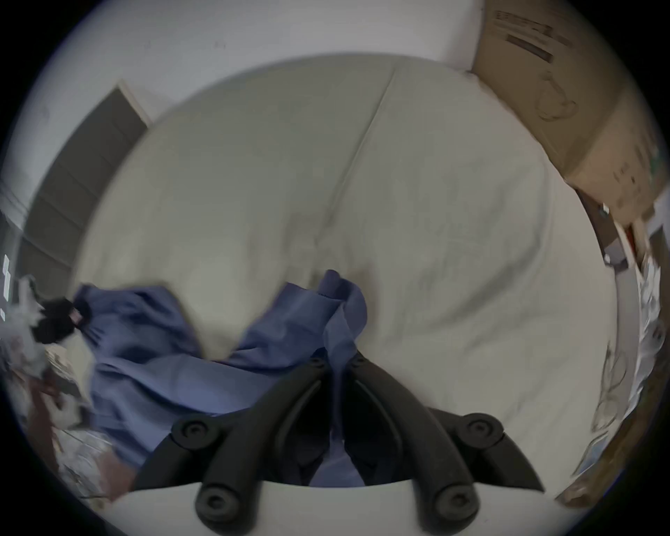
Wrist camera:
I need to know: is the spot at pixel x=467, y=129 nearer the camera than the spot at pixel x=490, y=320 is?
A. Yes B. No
B
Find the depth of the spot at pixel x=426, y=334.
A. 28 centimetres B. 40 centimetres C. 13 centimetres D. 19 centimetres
C
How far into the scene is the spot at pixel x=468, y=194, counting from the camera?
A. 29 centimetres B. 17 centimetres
B
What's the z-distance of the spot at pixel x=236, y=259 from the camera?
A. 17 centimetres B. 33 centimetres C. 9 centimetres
A
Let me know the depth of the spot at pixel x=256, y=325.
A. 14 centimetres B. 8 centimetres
A
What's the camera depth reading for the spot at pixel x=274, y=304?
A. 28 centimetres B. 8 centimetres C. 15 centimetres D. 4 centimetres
C
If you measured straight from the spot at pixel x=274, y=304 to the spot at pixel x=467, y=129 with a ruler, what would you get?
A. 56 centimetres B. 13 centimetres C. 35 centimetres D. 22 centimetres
C
